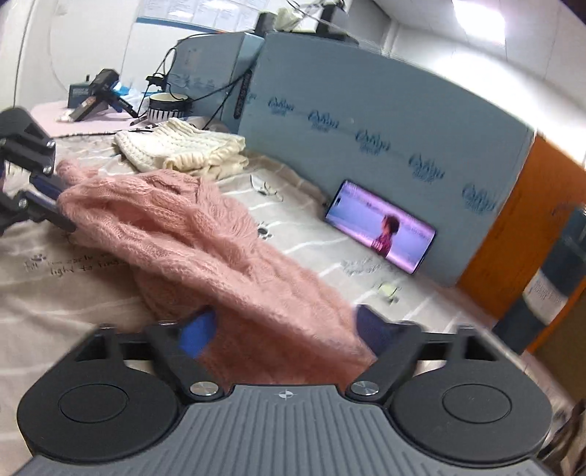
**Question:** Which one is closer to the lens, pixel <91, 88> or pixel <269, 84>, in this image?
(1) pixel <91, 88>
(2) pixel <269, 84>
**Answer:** 2

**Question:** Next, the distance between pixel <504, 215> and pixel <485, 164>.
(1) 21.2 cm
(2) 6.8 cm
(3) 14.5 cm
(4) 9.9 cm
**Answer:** 4

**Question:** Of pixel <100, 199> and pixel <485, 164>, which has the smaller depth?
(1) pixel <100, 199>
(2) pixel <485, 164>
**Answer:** 1

